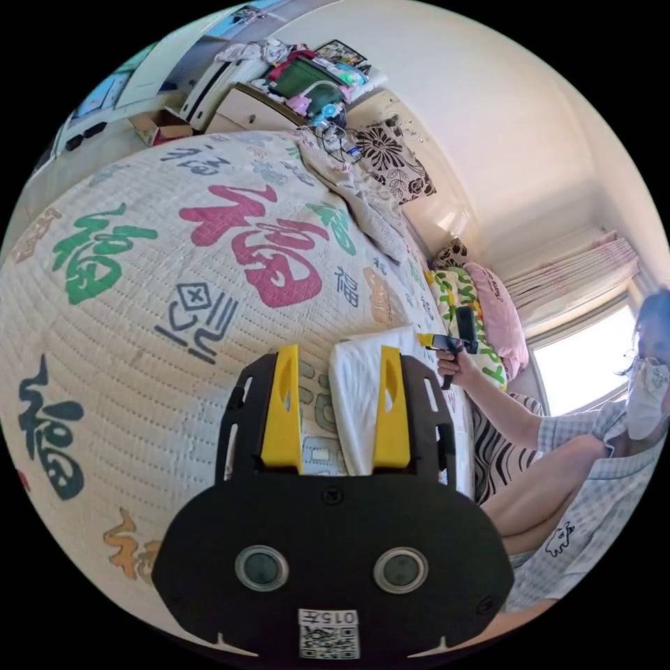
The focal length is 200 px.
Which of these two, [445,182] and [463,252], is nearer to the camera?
[445,182]

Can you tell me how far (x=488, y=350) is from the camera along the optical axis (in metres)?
0.876

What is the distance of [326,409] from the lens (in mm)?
183

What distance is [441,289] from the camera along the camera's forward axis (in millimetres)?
934

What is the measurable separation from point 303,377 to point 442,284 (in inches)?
41.45

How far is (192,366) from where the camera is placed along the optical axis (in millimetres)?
108

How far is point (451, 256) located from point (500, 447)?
133.7cm

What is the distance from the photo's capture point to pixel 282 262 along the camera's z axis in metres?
0.206

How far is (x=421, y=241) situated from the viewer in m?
1.357

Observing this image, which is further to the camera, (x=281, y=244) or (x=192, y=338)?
(x=281, y=244)

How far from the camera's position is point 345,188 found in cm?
42.9

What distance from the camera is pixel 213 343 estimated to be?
0.408 feet

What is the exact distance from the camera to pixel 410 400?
0.081m

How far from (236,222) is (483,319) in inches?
49.76

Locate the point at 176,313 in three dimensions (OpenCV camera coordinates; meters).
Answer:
(-0.114, -0.019, 0.109)

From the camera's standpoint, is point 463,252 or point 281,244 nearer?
point 281,244

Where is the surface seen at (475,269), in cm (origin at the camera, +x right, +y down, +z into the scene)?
(97.5, -51.0, 112.7)

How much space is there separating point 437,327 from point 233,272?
2.459ft

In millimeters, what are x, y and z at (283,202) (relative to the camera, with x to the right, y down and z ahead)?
(-88, -220, 258)

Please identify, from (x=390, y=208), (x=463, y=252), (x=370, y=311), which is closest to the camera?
(x=370, y=311)

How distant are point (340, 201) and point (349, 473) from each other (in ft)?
1.774

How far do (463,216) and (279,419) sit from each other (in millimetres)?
1827

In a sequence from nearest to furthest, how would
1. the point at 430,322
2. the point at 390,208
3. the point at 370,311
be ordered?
the point at 370,311 → the point at 430,322 → the point at 390,208
